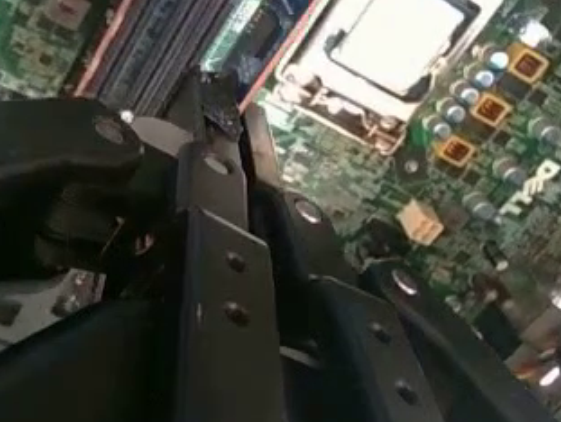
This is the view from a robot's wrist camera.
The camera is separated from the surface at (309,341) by 10 cm.
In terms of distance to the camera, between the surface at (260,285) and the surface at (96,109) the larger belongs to the surface at (96,109).
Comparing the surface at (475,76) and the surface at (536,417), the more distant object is the surface at (475,76).
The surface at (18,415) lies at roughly 6 cm from the camera.
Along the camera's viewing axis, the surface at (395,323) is 10 cm out.
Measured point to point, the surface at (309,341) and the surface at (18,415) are 4 cm apart.
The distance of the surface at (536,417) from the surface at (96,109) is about 8 cm.
